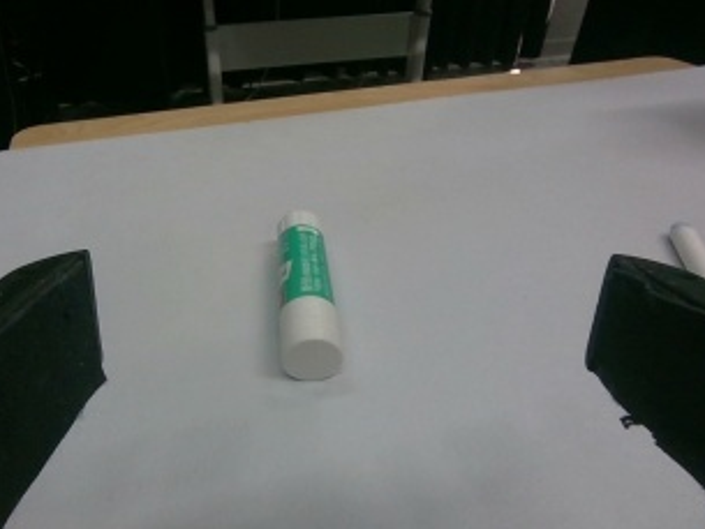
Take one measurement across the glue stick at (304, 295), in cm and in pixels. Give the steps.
Physical span ≈ 2.3 cm
Edges: (281, 296), (332, 295)
Apparent span = √((332 - 281)² + (296 - 295)²) = 51 px
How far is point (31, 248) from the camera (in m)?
0.288
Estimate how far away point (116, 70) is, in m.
1.716
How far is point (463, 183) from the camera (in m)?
0.350
